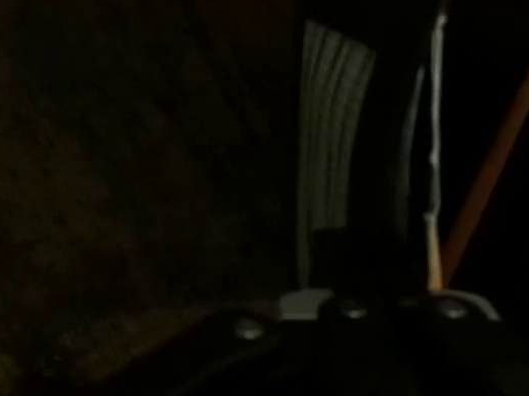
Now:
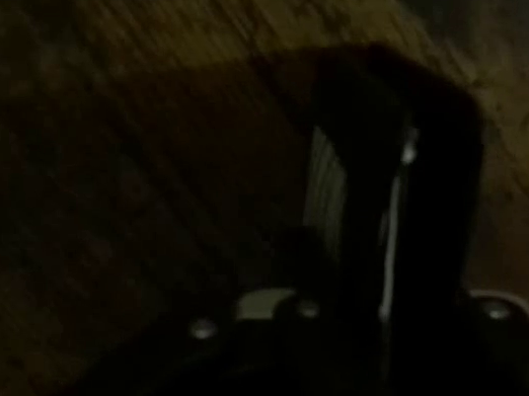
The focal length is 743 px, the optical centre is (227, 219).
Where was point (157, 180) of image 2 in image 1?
[216, 65]
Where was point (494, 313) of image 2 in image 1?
on the gripper
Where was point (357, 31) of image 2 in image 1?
out of view
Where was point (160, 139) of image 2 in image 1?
[225, 27]
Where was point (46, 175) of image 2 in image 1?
[116, 47]
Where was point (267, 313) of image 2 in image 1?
on the gripper
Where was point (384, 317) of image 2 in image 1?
moved
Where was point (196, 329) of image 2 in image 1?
on the gripper
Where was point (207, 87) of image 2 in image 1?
out of view
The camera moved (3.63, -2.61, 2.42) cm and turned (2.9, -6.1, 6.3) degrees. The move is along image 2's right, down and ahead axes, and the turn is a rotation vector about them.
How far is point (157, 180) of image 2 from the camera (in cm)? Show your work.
Match in image 1: (216, 65)
Lens distortion: small
With the camera's turn undone = (216, 65) rotated by (-2.9, 6.1, -6.3) degrees = (280, 101)
Parallax in x = 280 − 157 = 123 px
Pixels from centre = 280 − 227 = 53 px
Depth = (focal length × move right − pixels from centre × move ahead) / parallax = (743 × 3.63 − 53 × 2.42) / 123 = (2697.09 − 128.26) / 123 = 2568.83 / 123 = 20.9 cm
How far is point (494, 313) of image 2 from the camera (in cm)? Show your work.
Match in image 1: it moves with the camera, so can't triangulate
Estimated depth ≈ 12.8 cm
